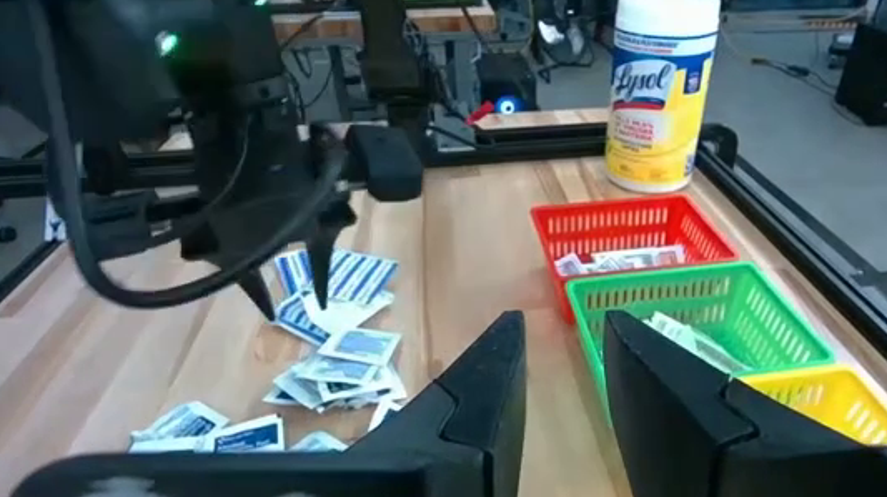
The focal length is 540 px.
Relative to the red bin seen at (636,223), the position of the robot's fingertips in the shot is lower.
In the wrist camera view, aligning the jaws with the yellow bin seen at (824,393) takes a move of 6.9 in right and 5.8 in down.
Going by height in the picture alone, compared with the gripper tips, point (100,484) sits lower.
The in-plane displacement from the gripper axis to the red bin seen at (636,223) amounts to 3.8 in right and 4.2 in down.
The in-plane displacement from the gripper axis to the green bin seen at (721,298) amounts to 5.8 in right and 5.3 in down.
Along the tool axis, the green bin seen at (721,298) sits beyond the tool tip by 11.7 in.
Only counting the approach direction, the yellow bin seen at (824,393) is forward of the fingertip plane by 7.3 in.
